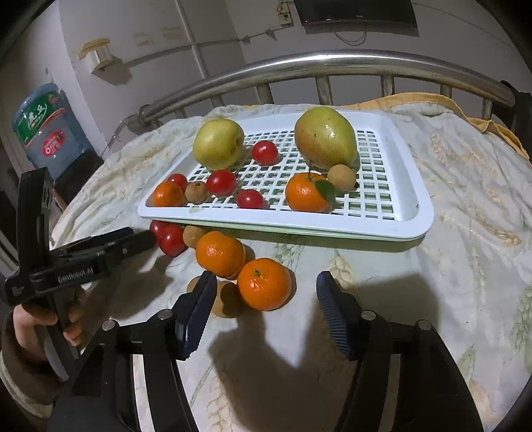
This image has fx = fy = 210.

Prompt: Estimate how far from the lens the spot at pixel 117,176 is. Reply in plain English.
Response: It's 38.6 centimeters away.

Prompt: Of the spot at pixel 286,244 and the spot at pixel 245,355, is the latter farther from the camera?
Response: no

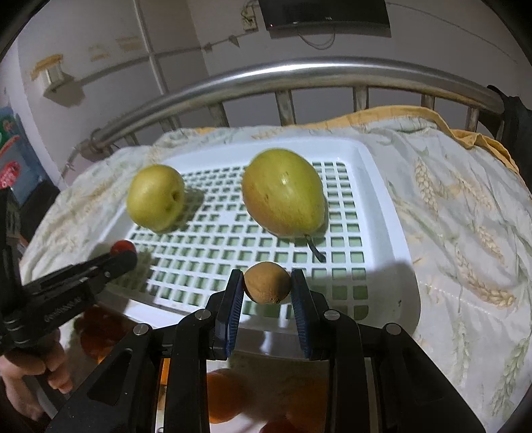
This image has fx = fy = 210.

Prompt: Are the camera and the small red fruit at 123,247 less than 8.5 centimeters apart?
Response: no

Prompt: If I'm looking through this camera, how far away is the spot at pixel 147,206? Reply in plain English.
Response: That's 17.9 centimeters.

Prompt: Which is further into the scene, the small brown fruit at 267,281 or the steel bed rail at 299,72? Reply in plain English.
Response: That's the steel bed rail.

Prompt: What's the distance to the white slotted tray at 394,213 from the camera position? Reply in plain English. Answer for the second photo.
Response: Roughly 14.6 centimeters.

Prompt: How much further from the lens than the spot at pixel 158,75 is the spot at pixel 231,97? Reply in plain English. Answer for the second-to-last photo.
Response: The spot at pixel 231,97 sits 49.3 centimeters further back.

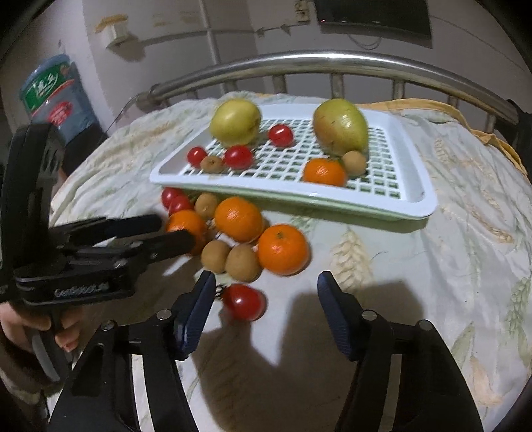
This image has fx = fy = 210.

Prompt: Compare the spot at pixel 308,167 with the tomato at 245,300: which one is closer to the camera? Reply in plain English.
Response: the tomato at 245,300

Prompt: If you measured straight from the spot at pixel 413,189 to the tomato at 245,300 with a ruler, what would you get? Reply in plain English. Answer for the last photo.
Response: About 17.9 centimeters, straight-line.

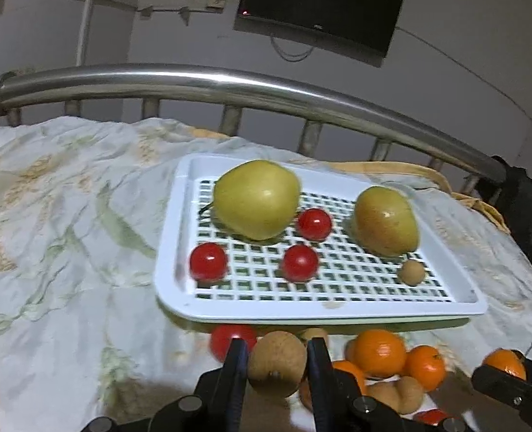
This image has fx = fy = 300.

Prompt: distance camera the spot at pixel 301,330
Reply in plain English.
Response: Looks like 19.3 centimeters.

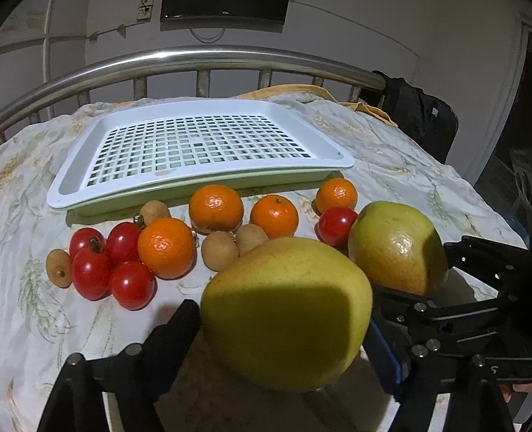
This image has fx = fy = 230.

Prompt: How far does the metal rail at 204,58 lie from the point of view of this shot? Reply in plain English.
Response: Its depth is about 38.7 centimeters.

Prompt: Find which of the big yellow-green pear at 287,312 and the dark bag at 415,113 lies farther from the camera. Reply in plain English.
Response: The dark bag is the more distant one.

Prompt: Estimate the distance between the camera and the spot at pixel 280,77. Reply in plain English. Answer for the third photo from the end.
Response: Its depth is about 39.3 centimeters.

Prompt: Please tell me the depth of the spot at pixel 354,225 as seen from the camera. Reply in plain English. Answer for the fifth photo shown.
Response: Depth: 14.7 centimeters.

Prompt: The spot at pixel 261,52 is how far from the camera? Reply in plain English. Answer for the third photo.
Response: Depth: 113.3 centimeters.

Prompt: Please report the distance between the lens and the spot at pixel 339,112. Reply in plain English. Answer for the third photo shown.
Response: I'd estimate 18.7 centimeters.

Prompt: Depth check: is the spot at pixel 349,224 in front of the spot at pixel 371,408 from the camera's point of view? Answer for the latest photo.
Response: no

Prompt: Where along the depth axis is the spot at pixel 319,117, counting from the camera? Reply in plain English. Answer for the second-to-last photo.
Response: Estimated at 48.2 centimeters.

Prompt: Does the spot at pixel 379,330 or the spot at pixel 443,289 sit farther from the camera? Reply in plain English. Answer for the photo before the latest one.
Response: It's the spot at pixel 443,289.

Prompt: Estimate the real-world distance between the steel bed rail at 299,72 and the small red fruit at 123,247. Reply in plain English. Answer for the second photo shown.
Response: My estimate is 35.4 centimeters.

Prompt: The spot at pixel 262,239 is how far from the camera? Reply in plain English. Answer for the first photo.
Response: Its depth is about 18.2 centimeters.

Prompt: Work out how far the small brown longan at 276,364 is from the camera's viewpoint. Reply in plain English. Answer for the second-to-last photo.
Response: 9.7 centimeters.

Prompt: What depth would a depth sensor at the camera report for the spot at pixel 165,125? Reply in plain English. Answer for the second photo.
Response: 40.9 centimeters.

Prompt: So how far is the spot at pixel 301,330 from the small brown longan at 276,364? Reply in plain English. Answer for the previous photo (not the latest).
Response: Close to 10.2 centimeters.

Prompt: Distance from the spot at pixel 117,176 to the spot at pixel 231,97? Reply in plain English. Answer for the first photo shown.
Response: approx 102.6 centimeters

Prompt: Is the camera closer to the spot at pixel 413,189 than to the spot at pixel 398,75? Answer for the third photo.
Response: yes

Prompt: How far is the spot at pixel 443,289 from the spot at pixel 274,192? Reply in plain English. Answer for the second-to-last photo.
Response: They're about 21.8 centimeters apart.

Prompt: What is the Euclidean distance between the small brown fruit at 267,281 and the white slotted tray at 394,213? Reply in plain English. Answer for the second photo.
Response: Looks like 11.6 centimeters.

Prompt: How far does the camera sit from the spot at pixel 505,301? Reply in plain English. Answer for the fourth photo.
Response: That's 30.3 centimeters.

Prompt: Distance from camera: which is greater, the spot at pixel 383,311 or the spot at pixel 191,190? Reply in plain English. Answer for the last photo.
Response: The spot at pixel 191,190 lies farther out.

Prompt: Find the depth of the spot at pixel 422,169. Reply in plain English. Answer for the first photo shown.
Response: Its depth is about 17.5 centimeters.

